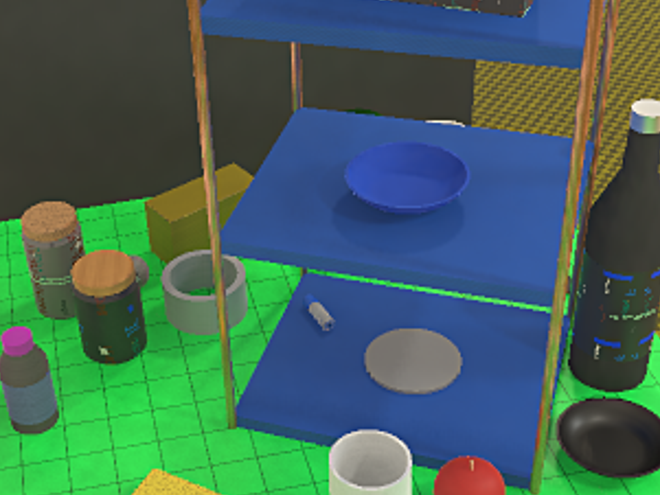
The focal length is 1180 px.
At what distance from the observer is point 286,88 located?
1653mm

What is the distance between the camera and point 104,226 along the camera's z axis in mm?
1460

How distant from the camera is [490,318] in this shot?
128.2 cm

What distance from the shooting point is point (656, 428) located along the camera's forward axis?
115.0 cm

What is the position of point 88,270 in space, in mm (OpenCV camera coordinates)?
(-250, 24, 1204)

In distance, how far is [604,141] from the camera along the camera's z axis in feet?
9.05

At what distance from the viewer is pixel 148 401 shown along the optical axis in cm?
120.3

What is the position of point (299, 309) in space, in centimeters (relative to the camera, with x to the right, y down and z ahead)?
(-3.4, 6.9, 129.7)

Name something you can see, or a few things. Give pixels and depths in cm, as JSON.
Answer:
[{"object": "jar", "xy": [108, 307], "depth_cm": 119.6}, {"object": "coaster", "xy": [413, 360], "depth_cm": 122.3}, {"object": "bowl", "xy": [406, 176], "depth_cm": 110.7}]

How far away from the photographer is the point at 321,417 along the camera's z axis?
1163 mm

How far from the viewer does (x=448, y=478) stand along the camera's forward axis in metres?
1.05
